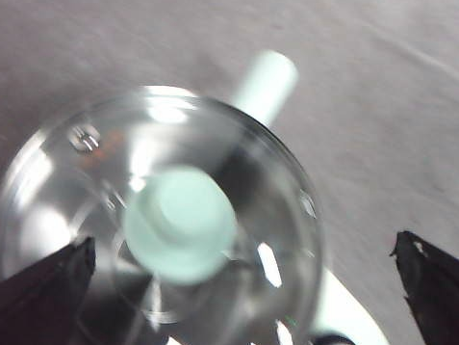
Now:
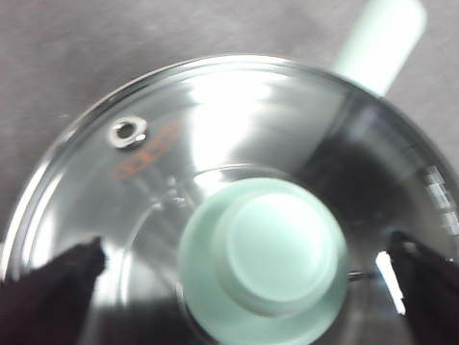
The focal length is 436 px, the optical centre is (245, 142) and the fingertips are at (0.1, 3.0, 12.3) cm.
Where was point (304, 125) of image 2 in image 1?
[209, 145]
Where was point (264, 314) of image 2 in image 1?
[181, 246]
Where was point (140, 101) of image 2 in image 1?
[93, 117]
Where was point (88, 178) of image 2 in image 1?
[55, 170]
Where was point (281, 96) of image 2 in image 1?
[195, 122]
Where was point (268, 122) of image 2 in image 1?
[184, 141]
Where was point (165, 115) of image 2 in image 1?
[113, 128]
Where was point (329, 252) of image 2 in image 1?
[223, 210]
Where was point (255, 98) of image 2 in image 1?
[176, 122]
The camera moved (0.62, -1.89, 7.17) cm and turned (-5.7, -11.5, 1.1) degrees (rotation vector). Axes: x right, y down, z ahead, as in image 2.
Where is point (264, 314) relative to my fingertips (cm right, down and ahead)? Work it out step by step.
Same point in image 1: (181, 246)
Lens distortion: small
With the camera's turn undone = (181, 246) rotated by (5.7, 11.5, -1.1) degrees = (271, 201)
Shift in y = 201 − 314 = -113 px
Pixels from centre = 201 − 142 = 59 px
Depth = (focal length × move down − pixels from centre × move ahead) ÷ shift = (436 × (-1.89) − 59 × 7.17) ÷ (-113) = (-824.04 − 423.03) ÷ (-113) = -1247.07 ÷ (-113) = 11.0 cm
Right of the camera = (x − centre x) × depth ÷ focal length = (264 − 245) × 11.0 ÷ 436 = 0.5 cm
Down from the camera = (y − centre y) × depth ÷ focal length = (314 − 142) × 11.0 ÷ 436 = 4.3 cm
Offset = (right, down, depth) − fingertips = (0.5, 4.3, 11.0) − (0.1, 3.0, 12.3) = (0.4, 1.3, -1.3) cm
Would the fingertips close on that exact spot? yes
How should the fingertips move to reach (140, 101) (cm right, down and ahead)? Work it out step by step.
Same point in image 1: (93, 117)
Lens distortion: small
With the camera's turn undone = (93, 117) rotated by (5.7, 11.5, -1.1) degrees = (184, 77)
Shift in x = 184 − 140 = 44 px
Pixels from centre = 184 − 245 = -61 px
Depth = (focal length × move right − pixels from centre × move ahead) ÷ shift = (436 × 0.62 − (-61) × 7.17) ÷ 44 = (270.32 − (-437.37)) ÷ 44 = 707.69 ÷ 44 = 16.1 cm
Right of the camera = (x − centre x) × depth ÷ focal length = (140 − 245) × 16.1 ÷ 436 = -3.9 cm
Down from the camera = (y − centre y) × depth ÷ focal length = (101 − 142) × 16.1 ÷ 436 = -1.5 cm
Offset = (right, down, depth) − fingertips = (-3.9, -1.5, 16.1) − (0.1, 3.0, 12.3) = (-4.0, -4.5, 3.8) cm
Would the fingertips close on that exact spot? no
